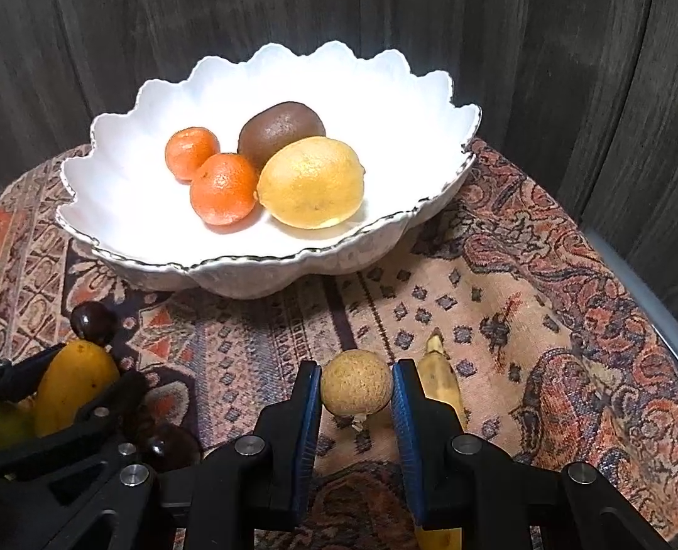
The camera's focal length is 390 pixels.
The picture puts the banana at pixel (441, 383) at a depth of 5.8 in.
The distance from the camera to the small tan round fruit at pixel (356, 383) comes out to 4.3 in.
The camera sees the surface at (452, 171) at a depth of 7.5 in.
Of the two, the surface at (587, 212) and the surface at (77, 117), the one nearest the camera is the surface at (587, 212).
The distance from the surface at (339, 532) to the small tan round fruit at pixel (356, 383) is 3.1 in.
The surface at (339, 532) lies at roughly 5.3 in from the camera.
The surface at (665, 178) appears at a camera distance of 8.1 in.
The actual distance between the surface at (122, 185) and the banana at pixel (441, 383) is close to 10.0 in.
